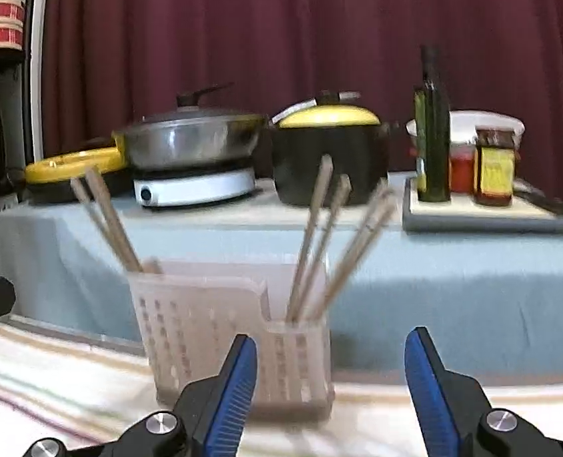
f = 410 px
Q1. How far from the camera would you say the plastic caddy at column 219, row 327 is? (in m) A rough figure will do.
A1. The plastic caddy at column 219, row 327 sits about 0.34 meters away.

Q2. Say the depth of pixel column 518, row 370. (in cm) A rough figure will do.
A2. Roughly 47 centimeters from the viewpoint.

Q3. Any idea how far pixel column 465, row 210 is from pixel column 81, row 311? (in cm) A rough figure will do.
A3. Roughly 71 centimeters.

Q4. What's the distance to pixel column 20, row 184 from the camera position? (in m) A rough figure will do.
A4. Approximately 1.05 meters.

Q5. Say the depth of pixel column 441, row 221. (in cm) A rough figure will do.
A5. Its depth is about 56 centimeters.

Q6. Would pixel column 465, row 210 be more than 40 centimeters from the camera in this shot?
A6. yes

